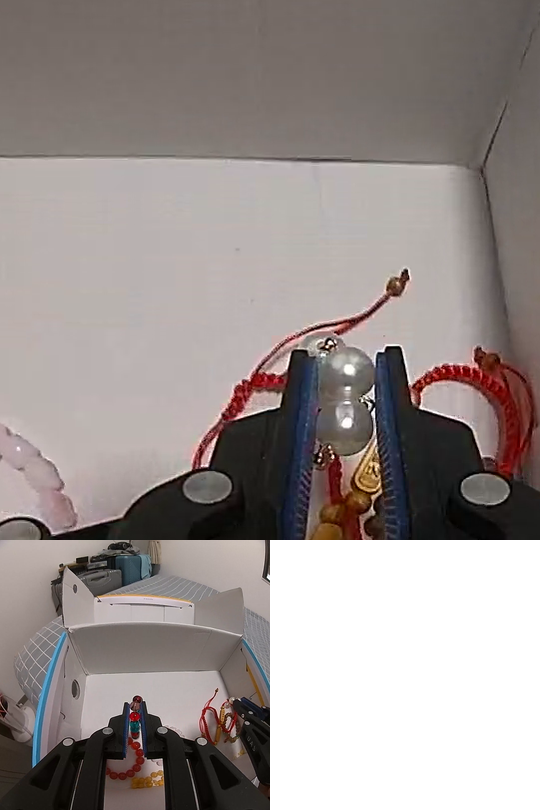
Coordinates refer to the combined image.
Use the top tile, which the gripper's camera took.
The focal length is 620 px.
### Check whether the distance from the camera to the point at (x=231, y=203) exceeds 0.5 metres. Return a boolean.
false

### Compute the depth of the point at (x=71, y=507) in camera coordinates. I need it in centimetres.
about 18.2 centimetres

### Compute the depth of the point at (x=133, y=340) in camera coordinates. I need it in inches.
about 8.4 inches

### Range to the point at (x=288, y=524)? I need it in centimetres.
about 7.6 centimetres

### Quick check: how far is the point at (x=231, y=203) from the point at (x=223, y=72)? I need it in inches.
about 2.1 inches

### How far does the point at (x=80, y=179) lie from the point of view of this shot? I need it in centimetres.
about 24.7 centimetres

